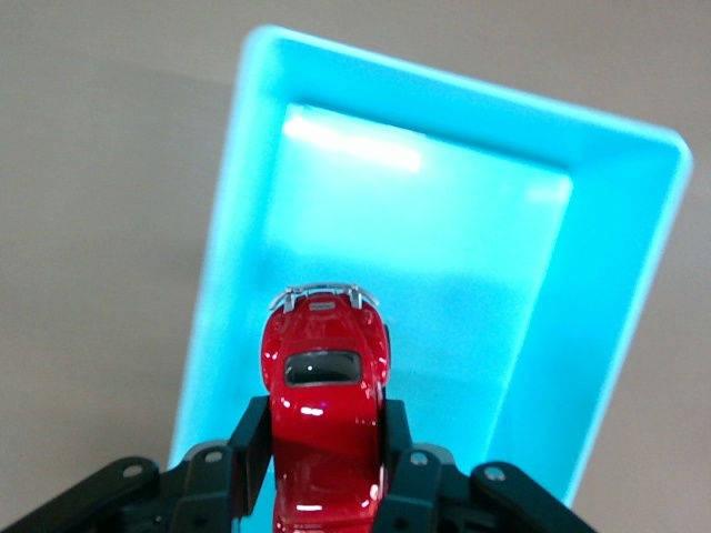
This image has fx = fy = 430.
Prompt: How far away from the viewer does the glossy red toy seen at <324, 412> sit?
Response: 13.3 cm

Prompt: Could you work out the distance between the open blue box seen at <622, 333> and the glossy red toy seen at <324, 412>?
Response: 20.0 cm

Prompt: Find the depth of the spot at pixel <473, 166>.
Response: 32.7 cm

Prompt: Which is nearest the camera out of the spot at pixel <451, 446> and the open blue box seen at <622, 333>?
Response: the open blue box seen at <622, 333>

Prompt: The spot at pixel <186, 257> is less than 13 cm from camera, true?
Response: no

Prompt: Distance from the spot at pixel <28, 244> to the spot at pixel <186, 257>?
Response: 11.8 cm

